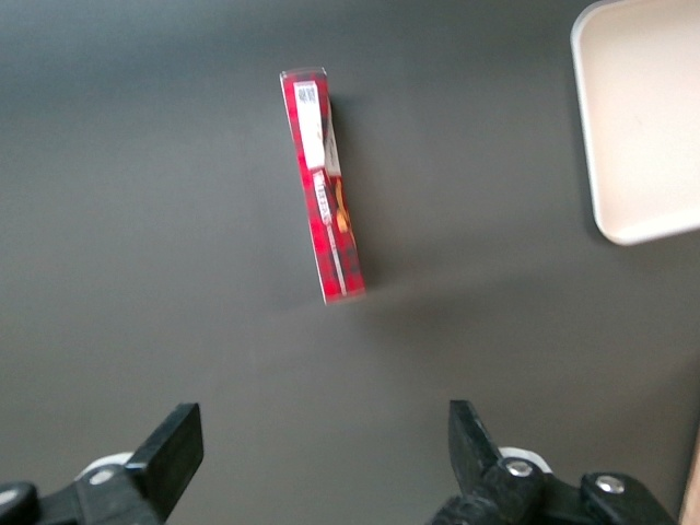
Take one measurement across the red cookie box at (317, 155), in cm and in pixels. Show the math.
True size ≈ 21.9 cm
Edges: (302, 70), (343, 298)
Size in pixels = √((343 - 302)² + (298 - 70)²) = 232 px
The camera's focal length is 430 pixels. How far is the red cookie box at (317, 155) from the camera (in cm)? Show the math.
Depth = focal length · true size / size in pixels = 430 · 21.9 / 232 = 40.6 cm
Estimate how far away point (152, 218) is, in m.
0.494
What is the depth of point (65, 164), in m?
0.480
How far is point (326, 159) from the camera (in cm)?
39.6
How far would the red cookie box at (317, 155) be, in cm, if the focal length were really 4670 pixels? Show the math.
Depth = focal length · true size / size in pixels = 4670 · 21.9 / 232 = 440.8 cm
